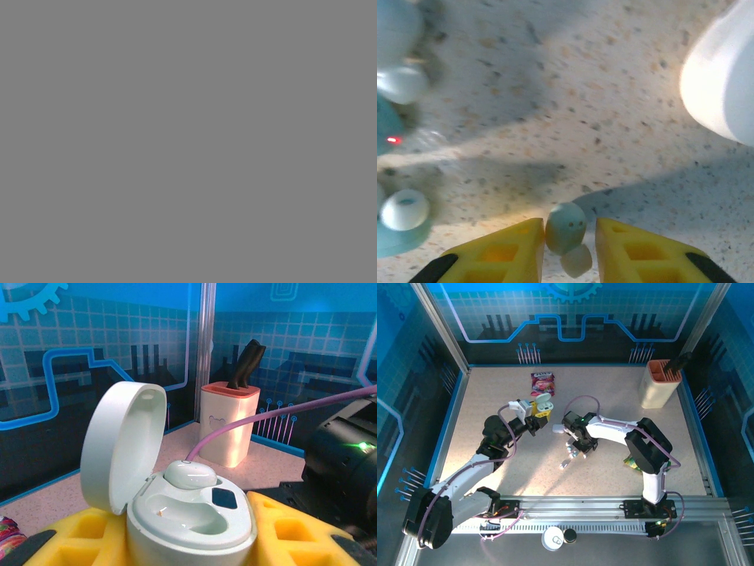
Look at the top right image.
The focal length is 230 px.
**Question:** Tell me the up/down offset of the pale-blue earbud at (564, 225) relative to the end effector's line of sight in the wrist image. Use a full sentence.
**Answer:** To bring the jaws onto the pale-blue earbud at (564, 225) vertically in the wrist view, the gripper should travel 0.8 centimeters up.

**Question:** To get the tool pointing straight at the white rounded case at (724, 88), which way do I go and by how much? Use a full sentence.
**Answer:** To line the gripper up with the white rounded case at (724, 88), it should move 4.1 centimeters to the right and 5.8 centimeters up.

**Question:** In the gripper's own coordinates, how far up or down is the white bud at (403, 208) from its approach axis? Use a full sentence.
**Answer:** Looking through the wrist camera, the vertical separation between the gripper's forward line and the white bud at (403, 208) is 2.3 centimeters up.

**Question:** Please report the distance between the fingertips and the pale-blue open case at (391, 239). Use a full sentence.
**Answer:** The Euclidean distance from the gripper fingertips to the pale-blue open case at (391, 239) is 6.0 centimeters.

